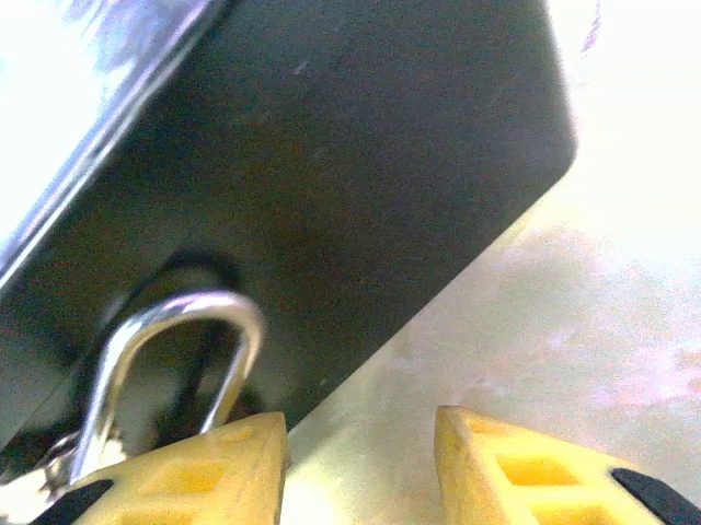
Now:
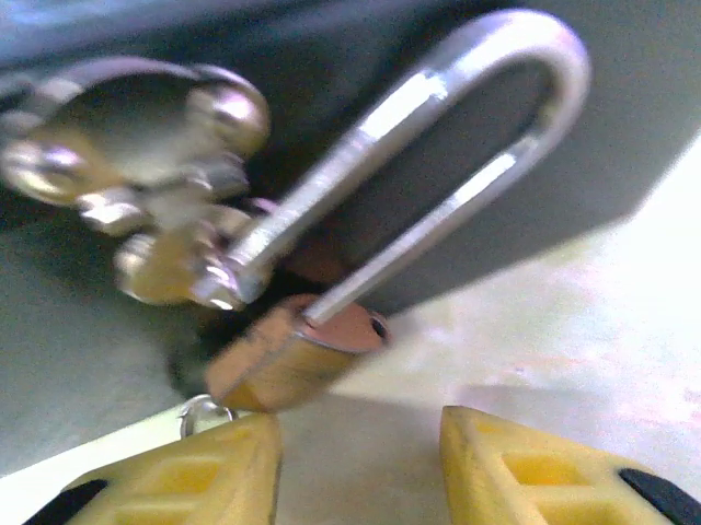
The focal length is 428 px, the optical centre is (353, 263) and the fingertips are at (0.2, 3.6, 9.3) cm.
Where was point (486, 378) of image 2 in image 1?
[451, 396]
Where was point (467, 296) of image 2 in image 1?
[422, 318]
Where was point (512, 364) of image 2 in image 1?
[474, 375]
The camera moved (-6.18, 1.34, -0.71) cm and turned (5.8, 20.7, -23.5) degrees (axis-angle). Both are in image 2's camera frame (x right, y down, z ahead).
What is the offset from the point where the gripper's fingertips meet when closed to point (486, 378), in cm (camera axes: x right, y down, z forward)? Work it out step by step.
In image 1: (451, 396)
Lens distortion: small
Without the rotation = (451, 396) rotated by (-5.8, -20.7, 23.5) degrees = (226, 443)
Disparity in x = 226 − 486 = -260 px
Pixels from centre = 226 − 353 = -127 px
Depth = (focal length × move right − pixels from centre × move ahead) / disparity = (428 × (-6.18) − (-127) × (-0.71)) / (-260) = (-2645.04 − 90.17) / (-260) = -2735.21 / (-260) = 10.5 cm
Right of the camera = (x − centre x) × depth / focal length = (486 − 353) × 10.5 / 428 = 3.3 cm
Down from the camera = (y − centre y) × depth / focal length = (378 − 263) × 10.5 / 428 = 2.8 cm
From the fingertips = (right, down, depth) − fingertips = (3.3, 2.8, 10.5) − (0.2, 3.6, 9.3) = (3.1, -0.8, 1.2) cm
Would closing now pinch that exact spot? maybe
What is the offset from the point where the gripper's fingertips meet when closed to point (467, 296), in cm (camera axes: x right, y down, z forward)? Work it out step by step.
In image 1: (422, 318)
Lens distortion: small
Without the rotation = (422, 318) rotated by (-5.8, -20.7, 23.5) degrees = (231, 355)
Disparity in x = 231 − 467 = -236 px
Pixels from centre = 231 − 353 = -122 px
Depth = (focal length × move right − pixels from centre × move ahead) / disparity = (428 × (-6.18) − (-122) × (-0.71)) / (-236) = (-2645.04 − 86.62) / (-236) = -2731.66 / (-236) = 11.6 cm
Right of the camera = (x − centre x) × depth / focal length = (467 − 353) × 11.6 / 428 = 3.1 cm
Down from the camera = (y − centre y) × depth / focal length = (296 − 263) × 11.6 / 428 = 0.9 cm
From the fingertips = (right, down, depth) − fingertips = (3.1, 0.9, 11.6) − (0.2, 3.6, 9.3) = (2.9, -2.7, 2.3) cm
Would closing now pinch that exact spot? no
